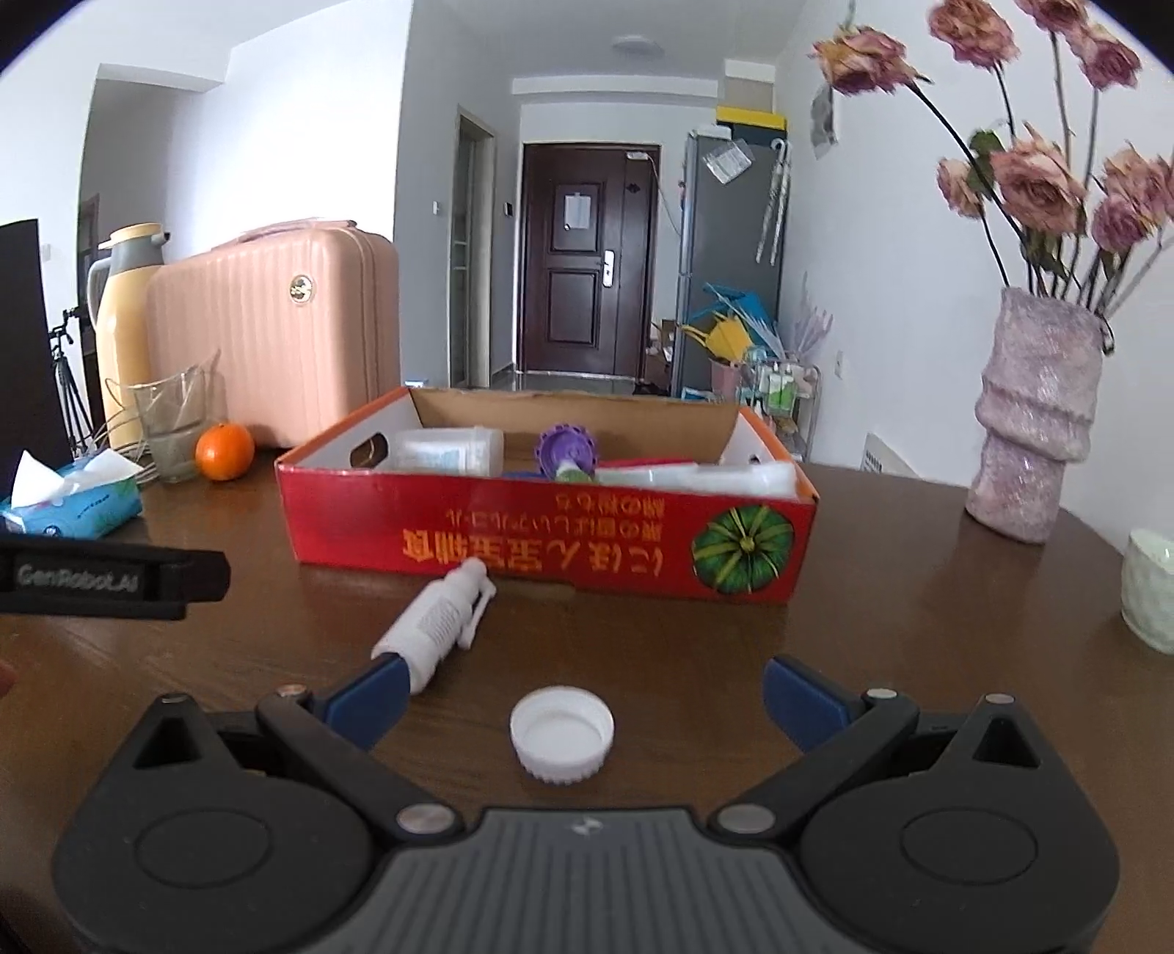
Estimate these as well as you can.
The width of the cap is 40 millimeters.
distance from the box at [544, 544] to the bottle at [437, 621] is roughly 82 millimeters
Between the bottle and the cap, the one that comes first in depth is the cap.
